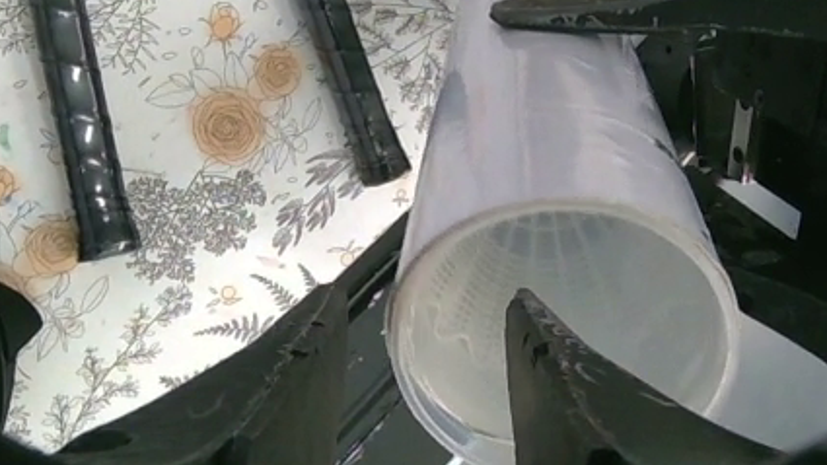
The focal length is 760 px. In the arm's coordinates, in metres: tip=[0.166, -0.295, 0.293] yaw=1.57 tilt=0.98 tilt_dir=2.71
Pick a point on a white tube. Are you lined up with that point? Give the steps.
White tube: at (553, 187)
Spot straight below the gripper: (422, 301)
Gap right in the image ≈ 0.017 m
Gap up in the image ≈ 0.023 m
Image right, in the arm's axes = (cos(yaw), sin(yaw)) = (cos(1.57), sin(1.57)) = (0.001, 1.000)
Image up, in the arm's axes = (-sin(yaw), cos(yaw)) = (-1.000, 0.001)
Move = gap right * image right + gap up * image up = 0.017 * (0.001, 1.000) + 0.023 * (-1.000, 0.001) = (-0.023, 0.017) m
Goal = tip + move = (0.166, -0.295) + (-0.023, 0.017) = (0.143, -0.278) m
Length of the move = sqrt((-0.023)^2 + 0.017^2) = 0.029 m
Lined up (within 0.02 m)? 0.029 >= 0.02, so no
